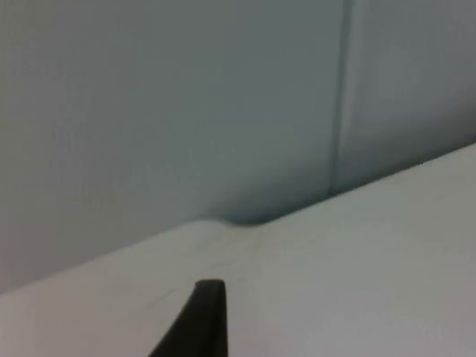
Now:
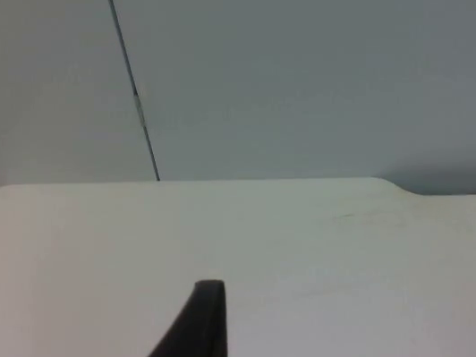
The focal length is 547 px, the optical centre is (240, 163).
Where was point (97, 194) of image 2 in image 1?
out of view
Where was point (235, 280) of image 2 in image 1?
out of view
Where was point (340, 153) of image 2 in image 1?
[103, 219]
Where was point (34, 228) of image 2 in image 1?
out of view
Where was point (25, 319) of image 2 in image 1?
out of view
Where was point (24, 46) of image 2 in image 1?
out of view
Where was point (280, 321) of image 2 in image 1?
out of view
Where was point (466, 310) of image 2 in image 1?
out of view
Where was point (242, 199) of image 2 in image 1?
out of view
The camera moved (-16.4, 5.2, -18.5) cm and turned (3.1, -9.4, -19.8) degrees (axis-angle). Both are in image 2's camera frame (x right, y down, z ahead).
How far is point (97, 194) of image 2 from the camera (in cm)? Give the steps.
Match in image 1: out of view, so can't triangulate
Estimated depth ≈ 66.4 cm
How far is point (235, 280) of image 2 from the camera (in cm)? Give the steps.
Match in image 1: out of view, so can't triangulate
Estimated depth ≈ 58.2 cm
